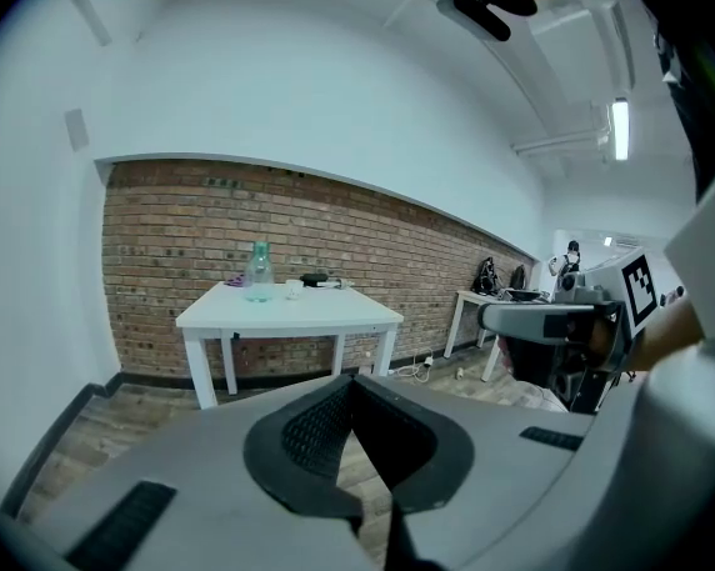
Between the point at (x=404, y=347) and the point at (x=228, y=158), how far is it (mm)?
1887mm

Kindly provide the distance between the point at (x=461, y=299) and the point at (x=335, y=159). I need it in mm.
1717mm

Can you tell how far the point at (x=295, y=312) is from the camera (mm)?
651mm

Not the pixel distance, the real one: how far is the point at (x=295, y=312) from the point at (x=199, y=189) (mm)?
902mm

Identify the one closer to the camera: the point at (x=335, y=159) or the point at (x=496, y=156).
the point at (x=335, y=159)

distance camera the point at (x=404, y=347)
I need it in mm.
1673mm

